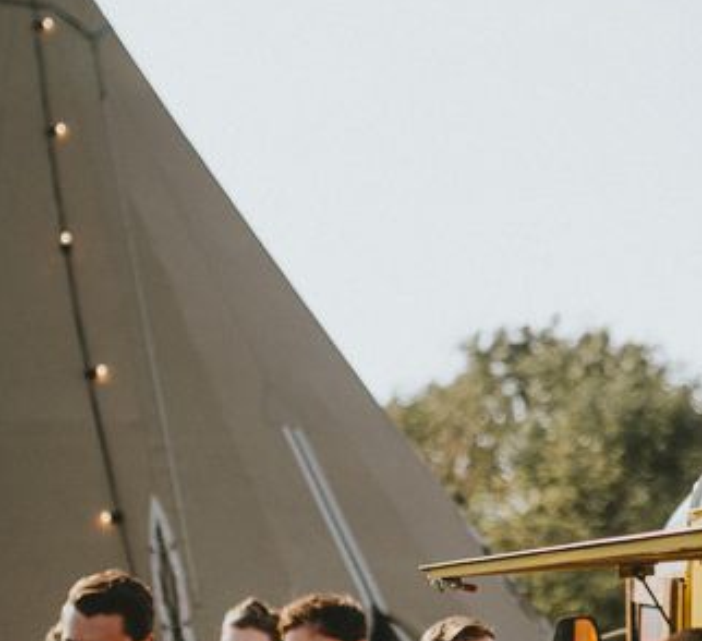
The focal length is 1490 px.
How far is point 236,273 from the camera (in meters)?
8.71

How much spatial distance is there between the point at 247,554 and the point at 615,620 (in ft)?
48.5

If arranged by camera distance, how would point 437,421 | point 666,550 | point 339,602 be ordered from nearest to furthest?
point 666,550 < point 339,602 < point 437,421

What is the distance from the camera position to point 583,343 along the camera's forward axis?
96.6 ft

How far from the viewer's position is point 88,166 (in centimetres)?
843

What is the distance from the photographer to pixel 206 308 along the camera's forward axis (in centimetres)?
840

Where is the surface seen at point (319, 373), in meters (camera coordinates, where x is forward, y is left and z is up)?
(8.58, 0.18, -0.31)

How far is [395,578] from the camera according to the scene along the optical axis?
7.78 meters

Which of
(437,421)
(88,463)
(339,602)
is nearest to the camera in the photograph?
(339,602)

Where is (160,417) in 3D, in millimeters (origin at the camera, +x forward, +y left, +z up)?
(7961, 1017, -520)

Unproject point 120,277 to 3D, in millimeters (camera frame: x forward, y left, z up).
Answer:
(8249, 1264, 231)

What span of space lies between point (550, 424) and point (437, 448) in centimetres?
558

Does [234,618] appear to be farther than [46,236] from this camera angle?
No

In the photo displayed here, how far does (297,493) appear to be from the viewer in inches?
314

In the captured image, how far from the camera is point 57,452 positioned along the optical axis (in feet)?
25.5

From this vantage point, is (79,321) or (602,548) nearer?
(602,548)

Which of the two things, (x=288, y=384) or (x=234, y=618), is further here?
(x=288, y=384)

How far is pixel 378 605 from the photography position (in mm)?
7521

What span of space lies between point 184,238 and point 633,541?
20.6 ft

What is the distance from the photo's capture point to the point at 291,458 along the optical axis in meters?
8.08

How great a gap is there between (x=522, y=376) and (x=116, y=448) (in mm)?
23202

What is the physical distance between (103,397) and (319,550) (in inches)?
55.8

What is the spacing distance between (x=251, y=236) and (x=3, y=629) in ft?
9.31
